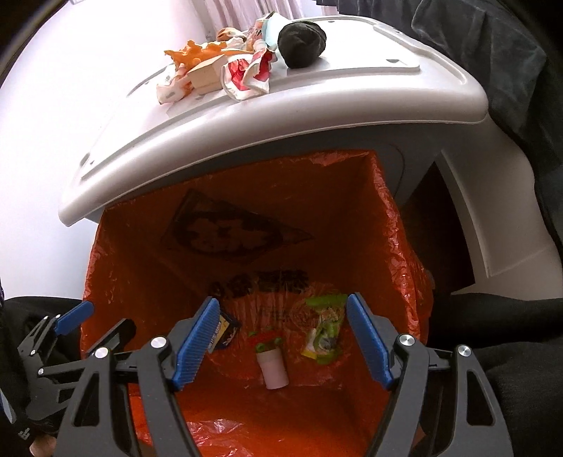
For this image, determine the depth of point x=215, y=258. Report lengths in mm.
around 371 mm
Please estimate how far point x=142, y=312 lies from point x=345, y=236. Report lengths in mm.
around 316 mm
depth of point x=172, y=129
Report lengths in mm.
around 178 mm
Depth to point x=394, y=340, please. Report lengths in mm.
around 74 mm
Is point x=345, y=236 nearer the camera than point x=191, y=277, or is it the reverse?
point x=345, y=236
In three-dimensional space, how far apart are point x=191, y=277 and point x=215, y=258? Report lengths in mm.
around 70 mm
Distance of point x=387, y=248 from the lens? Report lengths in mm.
around 143 mm
